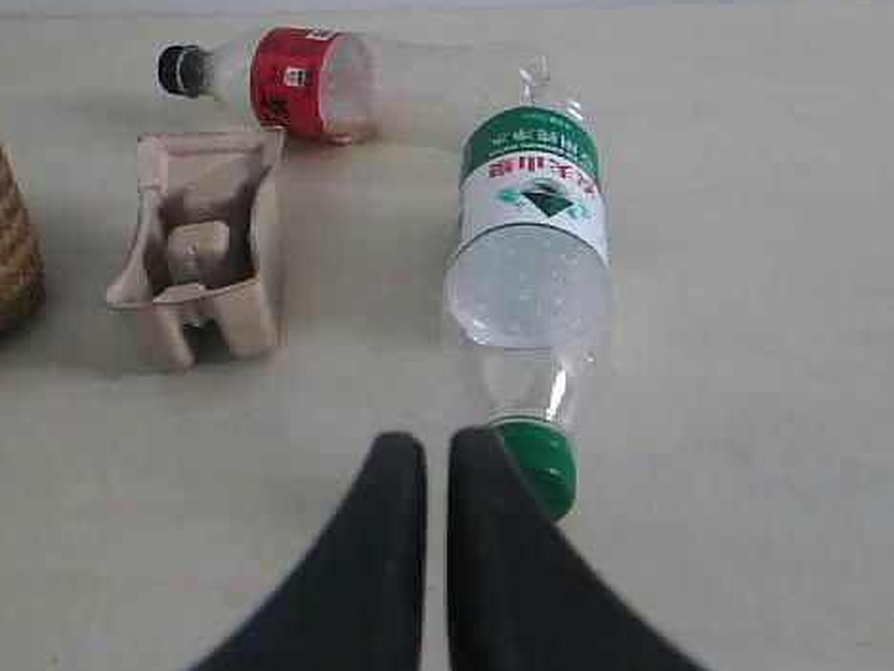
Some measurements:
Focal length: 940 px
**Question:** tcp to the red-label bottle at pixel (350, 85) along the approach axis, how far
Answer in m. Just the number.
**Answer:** 0.410

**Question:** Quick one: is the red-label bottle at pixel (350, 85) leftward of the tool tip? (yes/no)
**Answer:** yes

